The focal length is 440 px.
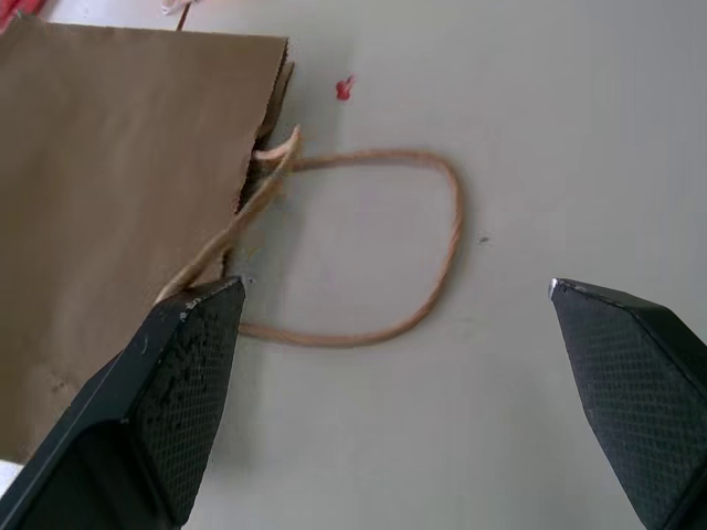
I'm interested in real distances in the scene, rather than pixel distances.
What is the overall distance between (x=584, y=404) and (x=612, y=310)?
0.023 metres

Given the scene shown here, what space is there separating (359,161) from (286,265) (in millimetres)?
51

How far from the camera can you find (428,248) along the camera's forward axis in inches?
5.96

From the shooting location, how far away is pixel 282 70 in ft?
0.698

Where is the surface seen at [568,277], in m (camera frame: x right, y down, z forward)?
(0.063, 0.003, 0.128)

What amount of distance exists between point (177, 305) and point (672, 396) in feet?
0.255

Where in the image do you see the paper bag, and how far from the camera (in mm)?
[122,188], 181 mm

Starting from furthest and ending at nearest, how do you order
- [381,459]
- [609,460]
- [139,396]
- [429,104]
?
[429,104]
[381,459]
[609,460]
[139,396]

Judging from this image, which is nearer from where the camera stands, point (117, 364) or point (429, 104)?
point (117, 364)

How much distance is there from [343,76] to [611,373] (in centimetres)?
16.9

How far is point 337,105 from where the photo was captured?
0.193 m

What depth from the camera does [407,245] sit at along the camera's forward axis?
0.155 meters

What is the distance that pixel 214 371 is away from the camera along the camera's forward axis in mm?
79

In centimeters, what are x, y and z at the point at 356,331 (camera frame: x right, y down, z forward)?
(0.1, 2.2, 14.9)

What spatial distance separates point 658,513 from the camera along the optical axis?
65 mm

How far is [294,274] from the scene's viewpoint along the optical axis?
166mm

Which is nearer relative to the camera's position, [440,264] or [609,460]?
[609,460]

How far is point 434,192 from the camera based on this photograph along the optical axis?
159 mm
